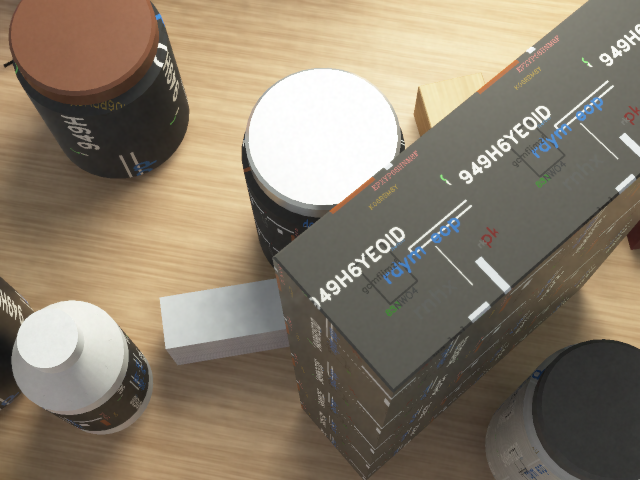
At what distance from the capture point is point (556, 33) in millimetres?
338

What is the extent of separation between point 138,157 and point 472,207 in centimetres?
34.3

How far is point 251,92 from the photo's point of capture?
0.665 metres

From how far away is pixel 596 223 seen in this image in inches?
13.45

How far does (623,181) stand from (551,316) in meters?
0.303

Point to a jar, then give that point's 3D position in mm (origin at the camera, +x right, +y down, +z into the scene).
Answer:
[102,81], at (-119, -87, 538)

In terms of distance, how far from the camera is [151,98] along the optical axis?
570 mm

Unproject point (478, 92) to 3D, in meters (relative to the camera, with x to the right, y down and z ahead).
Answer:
(0.053, -0.050, 0.331)

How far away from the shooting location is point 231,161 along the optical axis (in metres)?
0.649

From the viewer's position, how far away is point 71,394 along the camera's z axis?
502 millimetres

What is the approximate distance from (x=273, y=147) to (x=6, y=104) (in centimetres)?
25.6

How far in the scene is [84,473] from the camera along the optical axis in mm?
585

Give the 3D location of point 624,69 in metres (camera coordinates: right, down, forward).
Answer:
(0.103, -0.058, 0.333)

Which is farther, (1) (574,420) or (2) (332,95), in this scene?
(2) (332,95)

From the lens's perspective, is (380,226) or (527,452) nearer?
(380,226)

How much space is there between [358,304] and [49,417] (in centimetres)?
34.9

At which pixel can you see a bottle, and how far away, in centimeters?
[82, 367], 49.6 centimeters

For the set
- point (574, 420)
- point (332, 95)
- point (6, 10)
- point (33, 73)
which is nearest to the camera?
point (574, 420)

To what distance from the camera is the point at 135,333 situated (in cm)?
61.2
